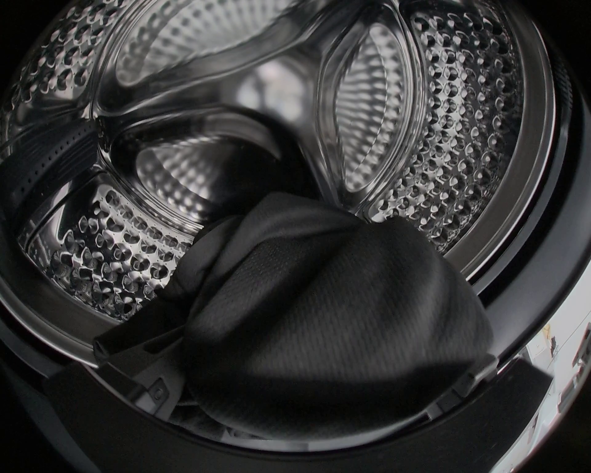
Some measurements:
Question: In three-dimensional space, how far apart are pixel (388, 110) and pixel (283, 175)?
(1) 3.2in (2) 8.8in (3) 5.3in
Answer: (2) 8.8in

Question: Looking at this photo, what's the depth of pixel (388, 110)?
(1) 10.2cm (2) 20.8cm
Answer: (2) 20.8cm

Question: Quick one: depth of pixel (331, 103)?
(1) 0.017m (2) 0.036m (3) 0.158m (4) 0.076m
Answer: (3) 0.158m

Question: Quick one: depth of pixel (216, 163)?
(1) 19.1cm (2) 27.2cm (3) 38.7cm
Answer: (1) 19.1cm

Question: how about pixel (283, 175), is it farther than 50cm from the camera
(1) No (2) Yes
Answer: (1) No

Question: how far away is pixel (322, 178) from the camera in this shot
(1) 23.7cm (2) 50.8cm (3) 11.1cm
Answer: (1) 23.7cm

